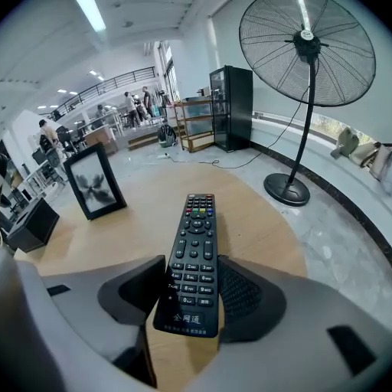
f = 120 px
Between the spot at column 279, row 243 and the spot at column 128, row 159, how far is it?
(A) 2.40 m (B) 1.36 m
A
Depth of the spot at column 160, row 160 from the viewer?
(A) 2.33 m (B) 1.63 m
B
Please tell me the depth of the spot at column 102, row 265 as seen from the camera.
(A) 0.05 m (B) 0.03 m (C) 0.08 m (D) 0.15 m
D
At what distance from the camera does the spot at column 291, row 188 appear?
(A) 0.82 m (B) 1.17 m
A
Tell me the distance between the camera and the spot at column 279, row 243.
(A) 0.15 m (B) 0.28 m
A
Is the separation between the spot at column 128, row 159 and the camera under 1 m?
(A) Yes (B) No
B
